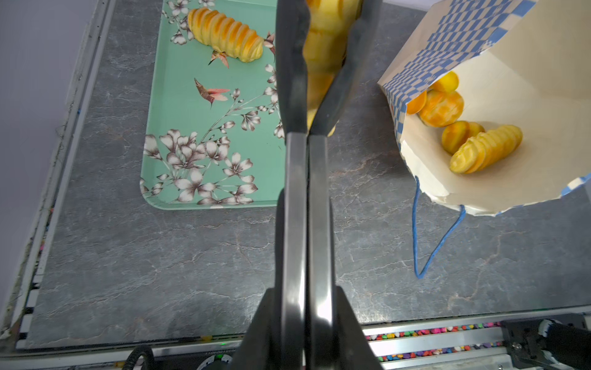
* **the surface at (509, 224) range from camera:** 45.2cm
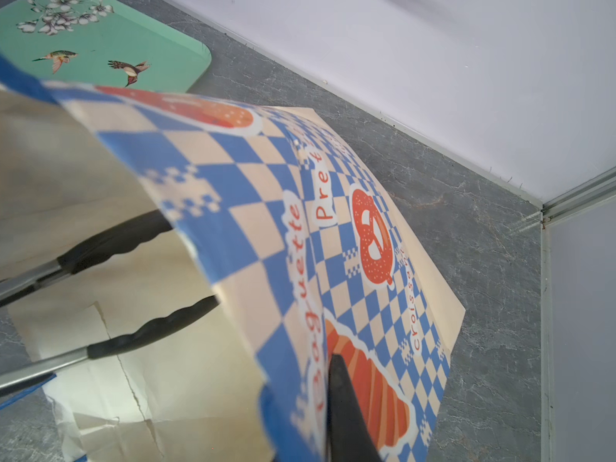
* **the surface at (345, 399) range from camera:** 7.2cm
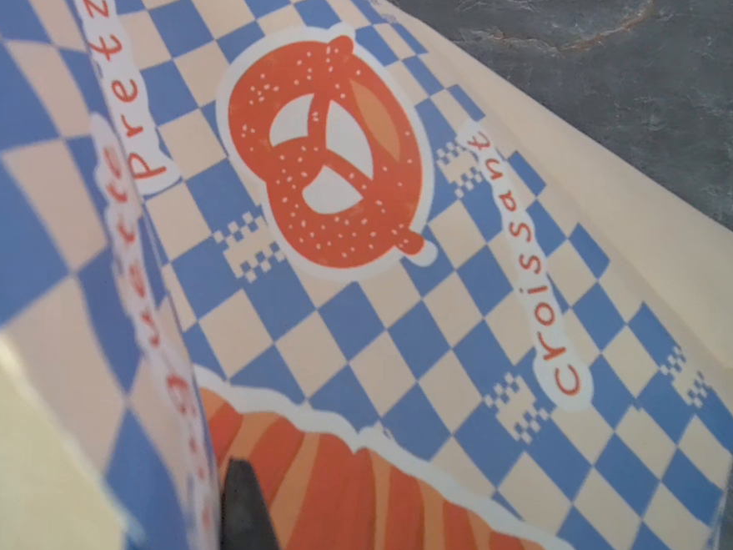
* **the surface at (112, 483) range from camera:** 7.1cm
